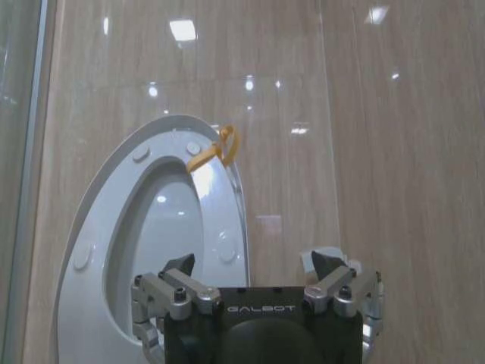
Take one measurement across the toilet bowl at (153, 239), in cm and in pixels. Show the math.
Real size ≈ 37.3 cm
Edge pixels: (69, 240), (245, 238)
Size in the image = √((245 − 69)² + (240 − 238)²) = 176 px
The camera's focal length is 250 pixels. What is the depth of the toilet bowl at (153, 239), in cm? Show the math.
Distance = focal length × real size / size in the image = 250 × 37.3 / 176 = 53.0 cm
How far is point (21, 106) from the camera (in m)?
0.87
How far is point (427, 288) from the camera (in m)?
0.42
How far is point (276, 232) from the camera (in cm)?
80.7
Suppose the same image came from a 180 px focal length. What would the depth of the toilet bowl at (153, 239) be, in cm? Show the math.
Distance = focal length × real size / size in the image = 180 × 37.3 / 176 = 38.1 cm
